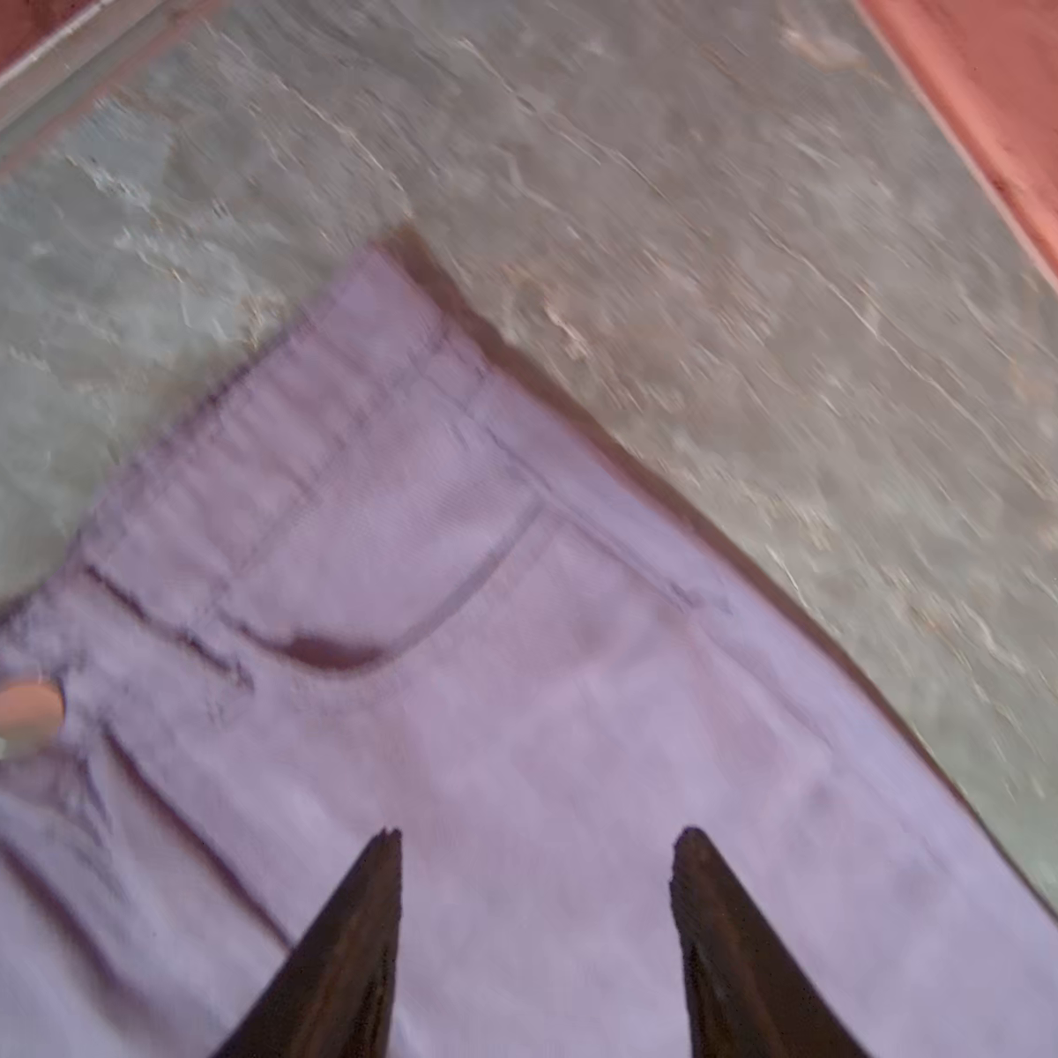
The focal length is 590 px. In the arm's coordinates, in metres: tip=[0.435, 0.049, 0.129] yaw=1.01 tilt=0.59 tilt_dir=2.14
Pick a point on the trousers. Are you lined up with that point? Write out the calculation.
Trousers: at (521, 697)
Going straight down, the gripper lands at: (447, 699)
Error right in the image ≈ 0.027 m
Error up in the image ≈ -0.001 m
Image right, in the arm's axes = (cos(yaw), sin(yaw)) = (cos(1.01), sin(1.01)) = (0.532, 0.847)
Image up, in the arm's axes = (-sin(yaw), cos(yaw)) = (-0.847, 0.532)
Move = error right * image right + error up * image up = 0.027 * (0.532, 0.847) + (-0.001) * (-0.847, 0.532) = (0.015, 0.022) m
New position = tip + move = (0.435, 0.049) + (0.015, 0.022) = (0.450, 0.071) m
Length of the move = sqrt(0.015^2 + 0.022^2) = 0.027 m
Lined up (within 0.02 m)? 0.027 >= 0.02, so no
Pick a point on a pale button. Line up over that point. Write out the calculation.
Pale button: at (20, 716)
Going straight down, the gripper lands at: (447, 699)
Error right in the image ≈ -0.125 m
Error up in the image ≈ 0.003 m
Image right, in the arm's axes = (cos(yaw), sin(yaw)) = (cos(1.01), sin(1.01)) = (0.532, 0.847)
Image up, in the arm's axes = (-sin(yaw), cos(yaw)) = (-0.847, 0.532)
Move = error right * image right + error up * image up = -0.125 * (0.532, 0.847) + 0.003 * (-0.847, 0.532) = (-0.069, -0.104) m
New position = tip + move = (0.435, 0.049) + (-0.069, -0.104) = (0.366, -0.055) m
Length of the move = sqrt((-0.069)^2 + (-0.104)^2) = 0.125 m
Lined up before moving (within 0.02 m)? 0.125 >= 0.02, so no
